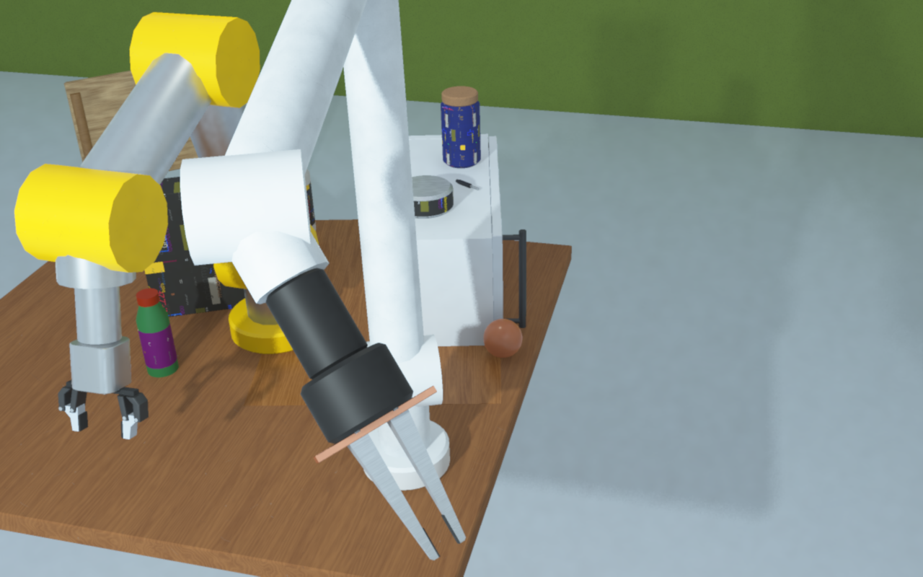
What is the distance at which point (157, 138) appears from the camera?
1.138 m

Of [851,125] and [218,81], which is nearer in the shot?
[218,81]

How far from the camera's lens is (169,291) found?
1.581m

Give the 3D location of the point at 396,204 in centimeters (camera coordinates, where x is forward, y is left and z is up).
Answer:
(110.9, 7.2, 9.2)

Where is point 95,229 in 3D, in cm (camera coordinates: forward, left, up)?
(104.6, 37.9, 6.1)

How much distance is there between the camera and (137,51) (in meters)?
1.210

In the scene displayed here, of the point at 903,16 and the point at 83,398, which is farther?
the point at 903,16

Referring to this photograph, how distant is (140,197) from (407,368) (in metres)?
0.351

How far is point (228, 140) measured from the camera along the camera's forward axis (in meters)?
1.293

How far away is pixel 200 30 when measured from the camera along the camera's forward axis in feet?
3.922

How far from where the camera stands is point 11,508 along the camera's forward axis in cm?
122.8

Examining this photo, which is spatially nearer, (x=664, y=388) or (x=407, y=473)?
(x=407, y=473)

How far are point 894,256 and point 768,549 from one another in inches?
63.15

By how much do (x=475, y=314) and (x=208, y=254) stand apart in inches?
29.18

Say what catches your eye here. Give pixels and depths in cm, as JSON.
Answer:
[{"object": "jar", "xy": [461, 127], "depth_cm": 159.0}, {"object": "bottle", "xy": [156, 335], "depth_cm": 142.4}]

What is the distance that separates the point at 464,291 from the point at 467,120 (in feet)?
0.974

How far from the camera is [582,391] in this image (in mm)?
2900

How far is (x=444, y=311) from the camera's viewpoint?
1.477 metres
